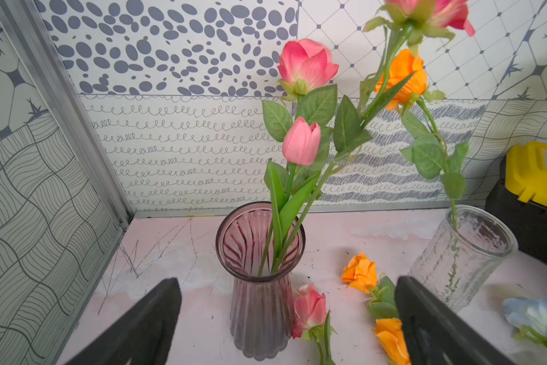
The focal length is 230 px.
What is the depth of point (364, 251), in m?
0.490
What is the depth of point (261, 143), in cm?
48.8
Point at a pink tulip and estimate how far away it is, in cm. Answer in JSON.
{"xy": [304, 136], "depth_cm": 22.6}
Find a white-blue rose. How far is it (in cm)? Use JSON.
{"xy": [536, 313], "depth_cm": 35.7}
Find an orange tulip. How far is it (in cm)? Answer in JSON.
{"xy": [358, 276], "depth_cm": 40.2}
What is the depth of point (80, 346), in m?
0.342
